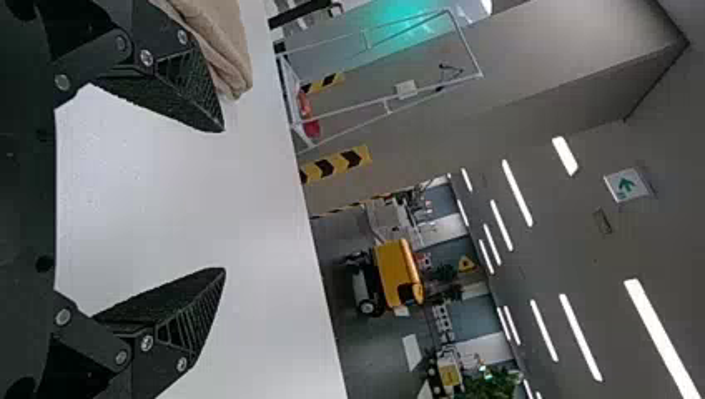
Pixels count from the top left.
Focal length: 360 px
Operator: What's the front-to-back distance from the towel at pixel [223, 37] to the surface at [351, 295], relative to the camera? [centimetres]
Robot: 371 centimeters.
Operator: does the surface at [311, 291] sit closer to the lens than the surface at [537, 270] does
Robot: Yes.
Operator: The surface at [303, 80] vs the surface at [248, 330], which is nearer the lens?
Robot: The surface at [248, 330].
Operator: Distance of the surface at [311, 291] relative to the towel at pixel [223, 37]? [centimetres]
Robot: 39 centimeters.
